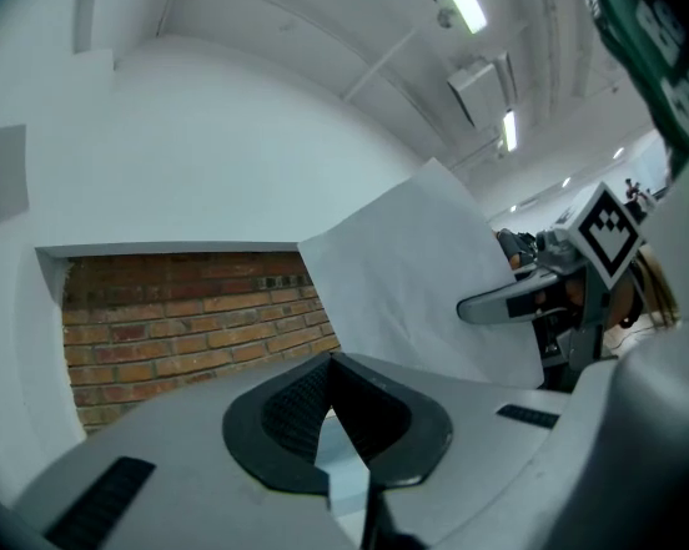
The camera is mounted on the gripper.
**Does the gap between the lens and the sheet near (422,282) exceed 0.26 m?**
No

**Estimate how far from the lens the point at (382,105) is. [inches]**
64.2 in

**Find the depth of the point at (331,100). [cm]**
127.9 cm

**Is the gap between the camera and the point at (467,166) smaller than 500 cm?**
Yes

